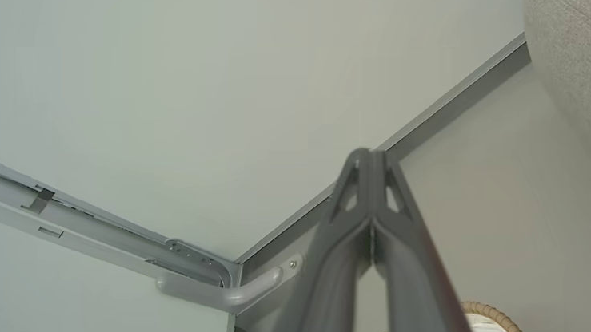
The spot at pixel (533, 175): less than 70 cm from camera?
yes
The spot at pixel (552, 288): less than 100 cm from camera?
yes
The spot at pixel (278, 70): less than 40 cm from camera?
no
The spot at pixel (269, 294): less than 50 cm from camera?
no
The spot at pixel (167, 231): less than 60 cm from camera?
no
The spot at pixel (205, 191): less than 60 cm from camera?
no
